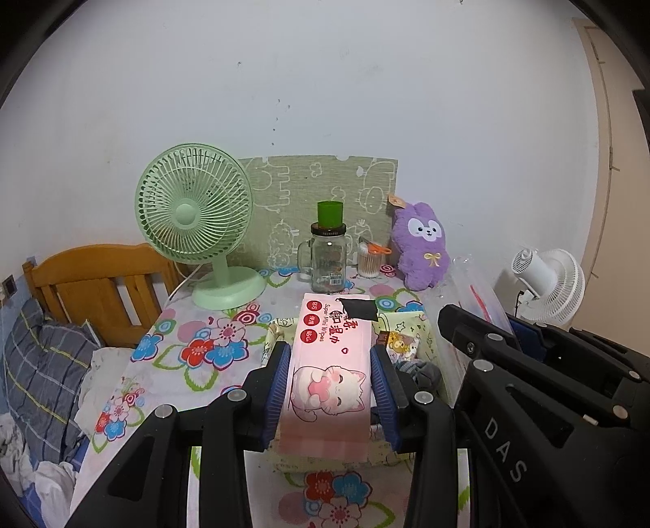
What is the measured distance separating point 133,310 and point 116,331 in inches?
5.73

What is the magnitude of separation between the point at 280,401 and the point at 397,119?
628mm

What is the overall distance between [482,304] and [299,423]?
0.342 feet

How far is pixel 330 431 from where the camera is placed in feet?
0.31

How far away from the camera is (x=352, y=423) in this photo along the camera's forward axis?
97 millimetres

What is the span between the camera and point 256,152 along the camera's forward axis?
0.50 meters

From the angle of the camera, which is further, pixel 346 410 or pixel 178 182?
pixel 178 182

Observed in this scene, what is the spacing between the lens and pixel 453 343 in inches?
4.19

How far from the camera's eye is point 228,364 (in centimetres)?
34.1

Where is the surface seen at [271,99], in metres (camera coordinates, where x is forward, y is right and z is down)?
(0.443, -0.128, -0.417)

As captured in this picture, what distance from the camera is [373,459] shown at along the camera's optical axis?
0.20 m

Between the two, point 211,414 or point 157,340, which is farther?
point 157,340

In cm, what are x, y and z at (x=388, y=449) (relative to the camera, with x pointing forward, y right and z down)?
(18.6, 5.5, 14.9)

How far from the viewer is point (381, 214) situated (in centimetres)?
60.6

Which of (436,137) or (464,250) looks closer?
(436,137)

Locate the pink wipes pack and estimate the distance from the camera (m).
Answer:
(330, 358), 0.116 m

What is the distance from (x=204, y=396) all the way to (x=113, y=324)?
0.68m

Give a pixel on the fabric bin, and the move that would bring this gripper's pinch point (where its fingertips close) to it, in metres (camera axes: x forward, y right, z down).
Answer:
(410, 329), offset (0.173, 0.105, 0.023)

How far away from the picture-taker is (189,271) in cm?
60.0
